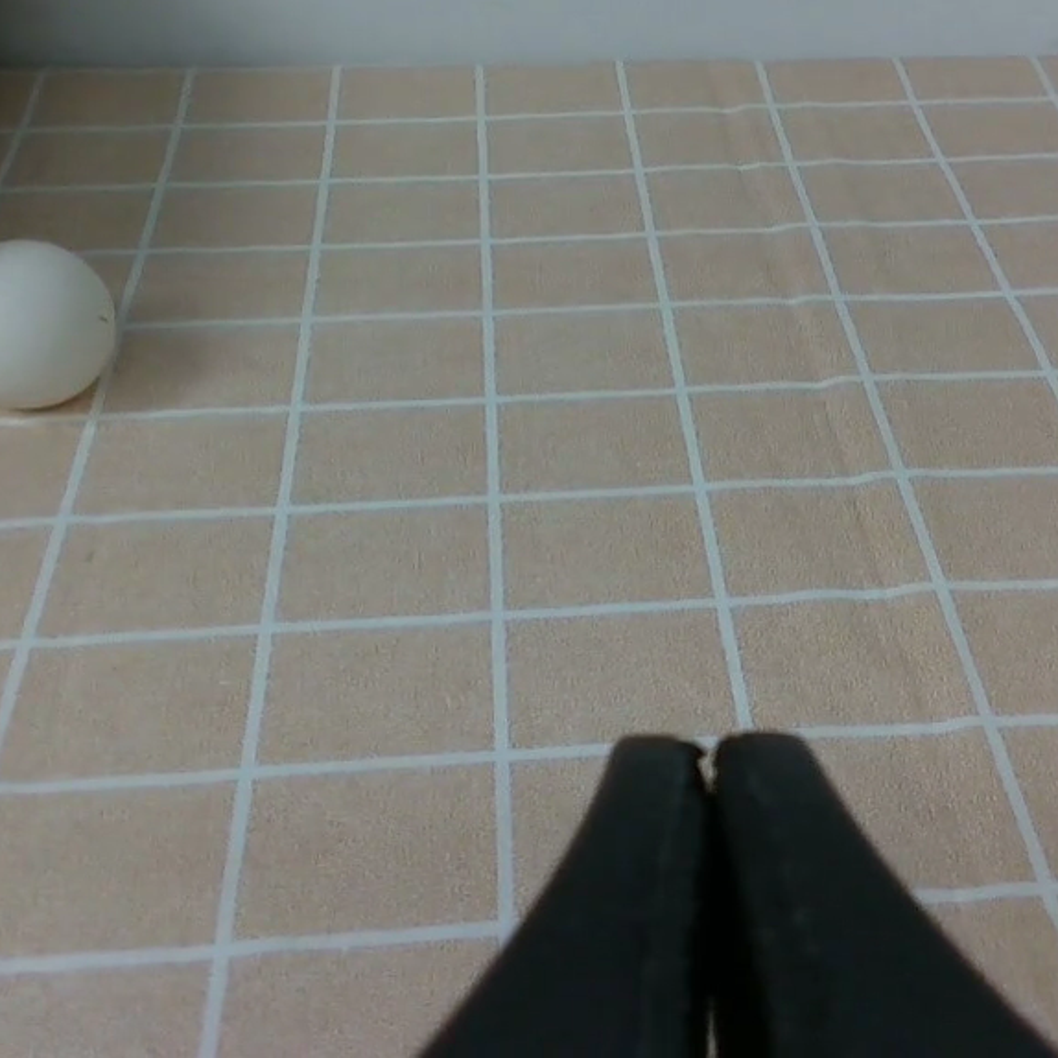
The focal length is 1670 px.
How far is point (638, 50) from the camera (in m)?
0.572
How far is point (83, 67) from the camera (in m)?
0.571
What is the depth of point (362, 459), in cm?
39.8
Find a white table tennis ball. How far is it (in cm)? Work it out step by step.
Location: (23, 327)
Edges: (24, 240), (24, 408)
Size in pixels = 408 - 240 = 168 px
Actual size: about 4.0 cm
Depth = focal length * actual size / size in pixels = 1670 * 4.0 / 168 = 39.8 cm
